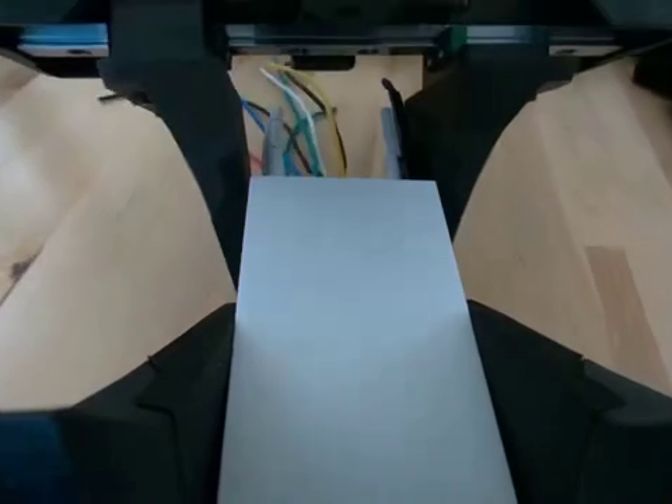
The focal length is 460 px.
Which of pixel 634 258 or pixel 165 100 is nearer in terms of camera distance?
pixel 165 100

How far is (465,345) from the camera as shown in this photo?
0.10 m

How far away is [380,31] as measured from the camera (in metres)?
0.10

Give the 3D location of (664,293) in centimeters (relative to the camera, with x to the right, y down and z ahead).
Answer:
(12.3, 1.6, 17.7)

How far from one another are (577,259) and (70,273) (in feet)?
0.69

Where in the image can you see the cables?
(294, 118)

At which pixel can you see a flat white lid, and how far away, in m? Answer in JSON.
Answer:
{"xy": [350, 322], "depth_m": 0.096}

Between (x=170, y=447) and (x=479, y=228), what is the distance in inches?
6.63

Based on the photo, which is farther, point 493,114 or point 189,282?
point 189,282

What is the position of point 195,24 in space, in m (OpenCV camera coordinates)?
(-0.029, -0.047, 0.092)

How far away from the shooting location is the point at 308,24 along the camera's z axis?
100 mm

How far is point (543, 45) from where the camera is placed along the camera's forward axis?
0.10 meters

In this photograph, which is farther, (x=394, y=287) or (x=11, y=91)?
(x=11, y=91)

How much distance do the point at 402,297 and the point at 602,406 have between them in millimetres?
43

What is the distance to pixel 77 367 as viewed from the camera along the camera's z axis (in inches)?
6.25

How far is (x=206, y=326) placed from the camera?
88 mm

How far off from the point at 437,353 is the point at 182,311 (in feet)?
0.37

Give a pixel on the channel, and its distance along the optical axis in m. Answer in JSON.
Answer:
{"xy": [350, 366], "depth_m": 0.091}

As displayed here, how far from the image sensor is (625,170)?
227 millimetres

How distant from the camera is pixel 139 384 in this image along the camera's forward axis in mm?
65
